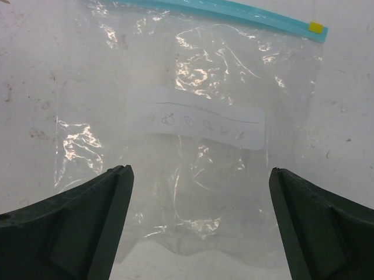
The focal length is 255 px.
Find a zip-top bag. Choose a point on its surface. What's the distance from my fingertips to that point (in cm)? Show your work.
Where the fingertips would meet: at (200, 171), depth ≈ 14.9 cm
Zip-top bag: at (193, 117), depth ≈ 27.3 cm
Forward = object depth - fingertip depth = 27.3 - 14.9 = 12.4 cm
Right of the fingertips ≈ -1.0 cm
Down from the fingertips ≈ -4.3 cm
Distance = √(forward² + right² + down²) = √(12.4² + (-1.0)² + (-4.3)²) = 13.2 cm
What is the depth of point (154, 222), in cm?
28.4
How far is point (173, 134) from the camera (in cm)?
27.5
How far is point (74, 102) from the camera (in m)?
0.268
